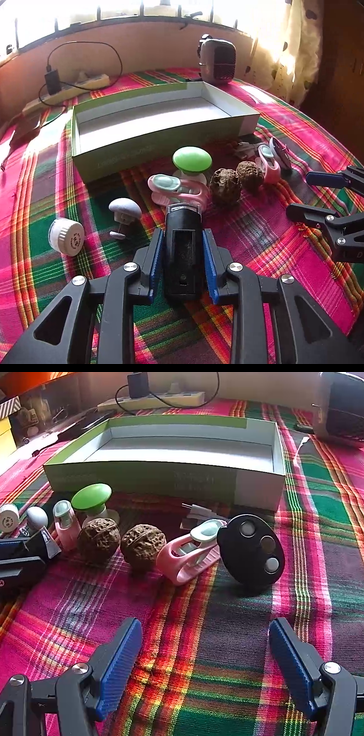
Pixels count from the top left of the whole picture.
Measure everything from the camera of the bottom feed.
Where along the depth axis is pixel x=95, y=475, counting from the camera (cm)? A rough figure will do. 20 cm
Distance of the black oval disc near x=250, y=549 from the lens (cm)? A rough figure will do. 13 cm
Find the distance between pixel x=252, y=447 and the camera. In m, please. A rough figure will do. 0.26 m
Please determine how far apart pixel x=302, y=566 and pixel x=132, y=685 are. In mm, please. 130 mm
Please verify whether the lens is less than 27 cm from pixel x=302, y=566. Yes
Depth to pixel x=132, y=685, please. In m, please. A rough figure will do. 0.10 m
